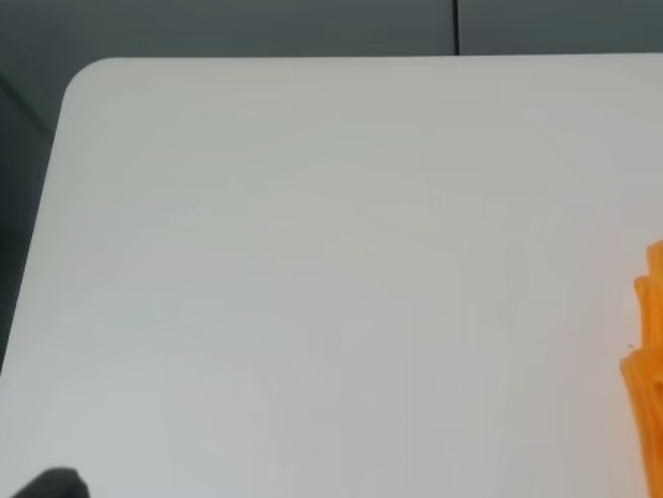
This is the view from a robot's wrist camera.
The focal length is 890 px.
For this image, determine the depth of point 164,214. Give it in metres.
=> 0.545 metres
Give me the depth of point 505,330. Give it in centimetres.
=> 48.5 centimetres
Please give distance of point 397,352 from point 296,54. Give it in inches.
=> 13.1 inches
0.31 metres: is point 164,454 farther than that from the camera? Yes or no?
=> yes
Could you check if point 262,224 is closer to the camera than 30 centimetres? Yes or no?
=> no
